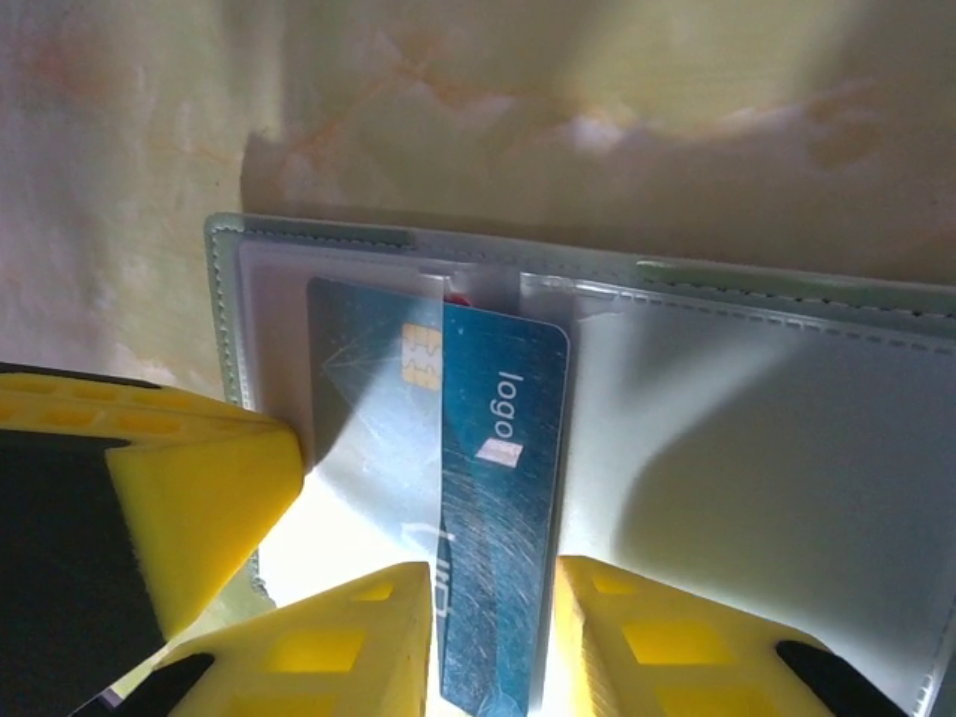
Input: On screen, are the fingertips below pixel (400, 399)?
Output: yes
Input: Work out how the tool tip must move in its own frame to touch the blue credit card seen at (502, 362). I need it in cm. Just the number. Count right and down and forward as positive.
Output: [+0.1, -3.3, +1.5]
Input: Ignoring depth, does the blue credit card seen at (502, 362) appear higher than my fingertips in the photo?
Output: yes
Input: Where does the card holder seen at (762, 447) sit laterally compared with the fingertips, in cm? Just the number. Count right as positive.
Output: +3.6
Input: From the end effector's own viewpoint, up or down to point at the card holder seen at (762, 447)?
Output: up
